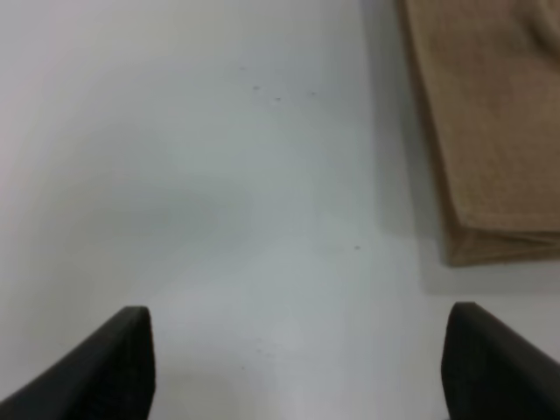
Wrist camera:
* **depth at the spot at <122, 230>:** 0.296 m.
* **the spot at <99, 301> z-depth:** 0.275 m.
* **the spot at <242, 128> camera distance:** 0.335 m.
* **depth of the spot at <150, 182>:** 0.312 m.
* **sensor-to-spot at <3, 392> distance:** 0.251 m.
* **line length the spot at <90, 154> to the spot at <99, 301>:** 0.096 m.
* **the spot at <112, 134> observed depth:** 0.330 m.
